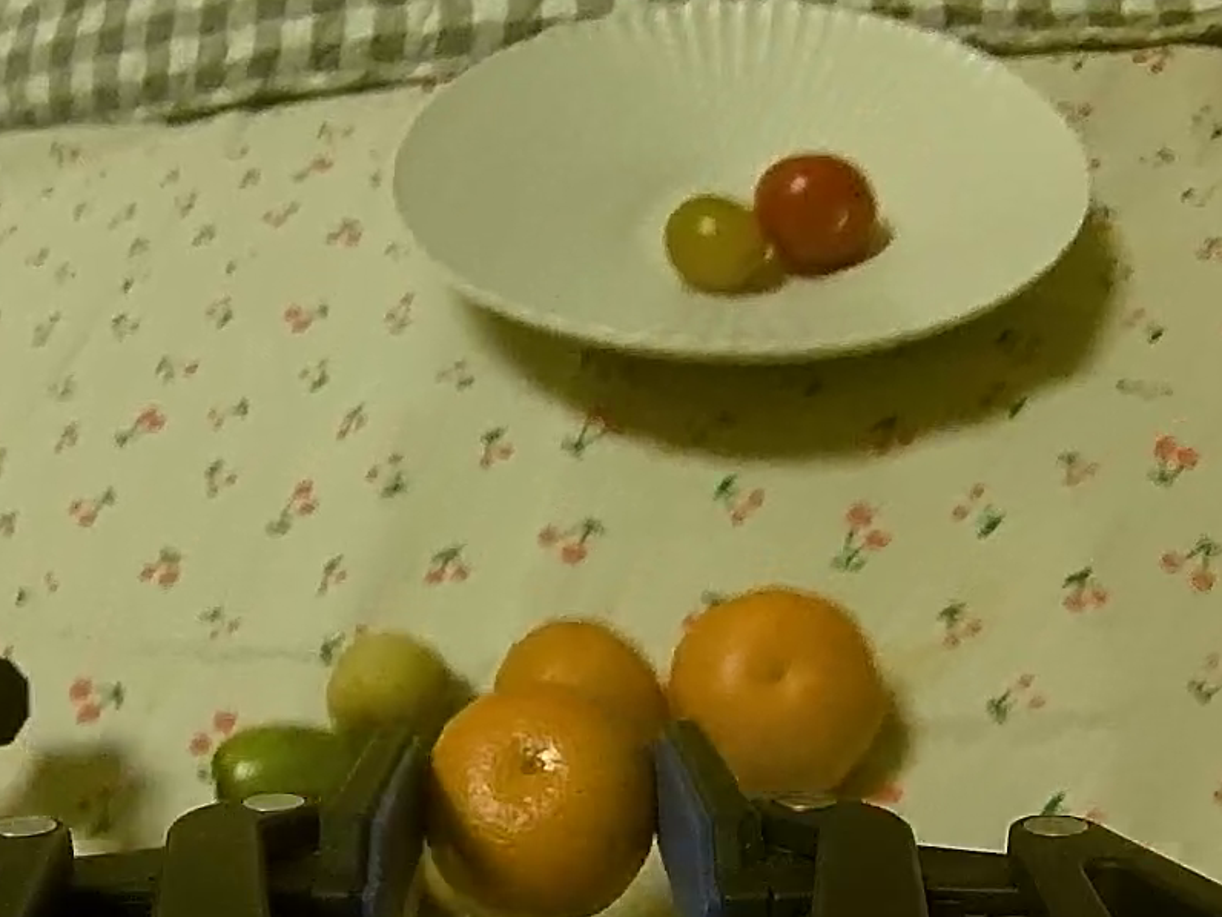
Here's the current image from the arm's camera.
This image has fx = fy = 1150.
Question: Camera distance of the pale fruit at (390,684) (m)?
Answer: 0.234 meters

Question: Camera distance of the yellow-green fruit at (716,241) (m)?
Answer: 0.321 meters

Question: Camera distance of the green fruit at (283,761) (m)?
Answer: 0.217 meters

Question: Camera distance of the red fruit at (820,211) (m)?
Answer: 0.319 meters

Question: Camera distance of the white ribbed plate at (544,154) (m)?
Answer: 0.371 meters

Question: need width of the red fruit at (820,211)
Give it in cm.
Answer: 3.5 centimeters

